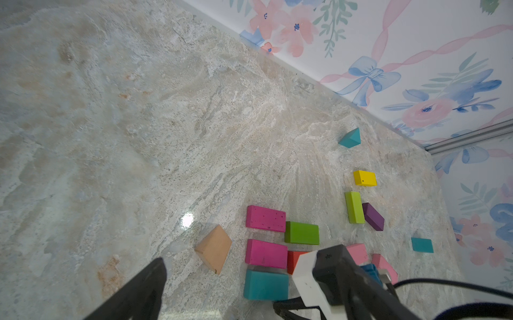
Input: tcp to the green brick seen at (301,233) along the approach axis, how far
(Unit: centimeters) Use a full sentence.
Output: The approach depth from the fingertips to the green brick seen at (301,233) is about 14.2 cm.
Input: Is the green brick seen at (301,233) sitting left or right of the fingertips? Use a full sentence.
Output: To line up with the green brick seen at (301,233), the gripper must shift right.
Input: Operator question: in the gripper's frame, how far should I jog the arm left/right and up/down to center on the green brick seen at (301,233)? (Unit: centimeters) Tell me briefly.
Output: Shift 7.7 cm to the right and 13.2 cm down.
